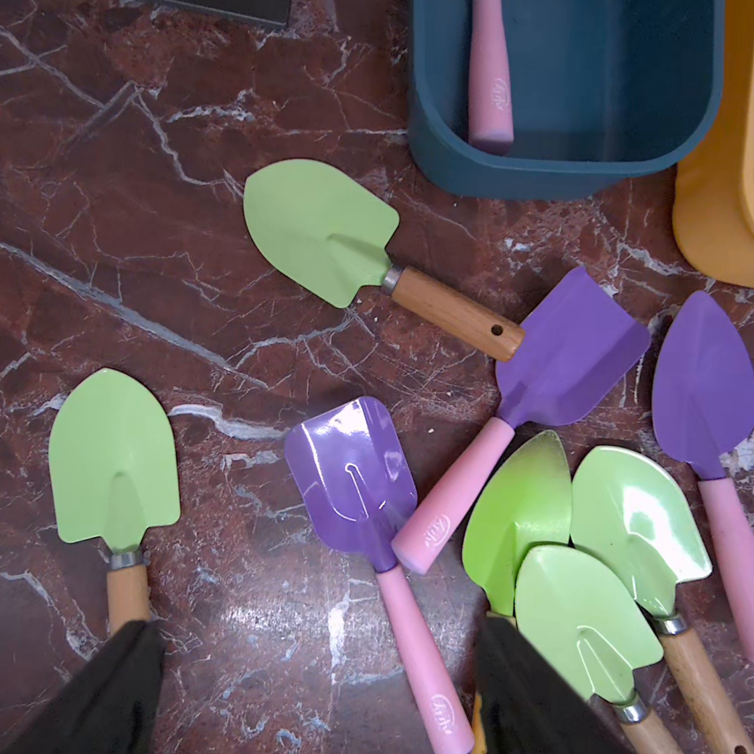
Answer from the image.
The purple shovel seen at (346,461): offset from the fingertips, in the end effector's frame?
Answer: right 1.9 cm, then down 7.2 cm, then forward 16.2 cm
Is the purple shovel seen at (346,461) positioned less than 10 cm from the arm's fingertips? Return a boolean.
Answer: false
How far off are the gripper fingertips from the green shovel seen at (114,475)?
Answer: 22.3 cm
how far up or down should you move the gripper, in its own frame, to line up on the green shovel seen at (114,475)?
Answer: down 8.4 cm
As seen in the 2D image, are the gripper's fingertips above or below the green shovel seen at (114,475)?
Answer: below
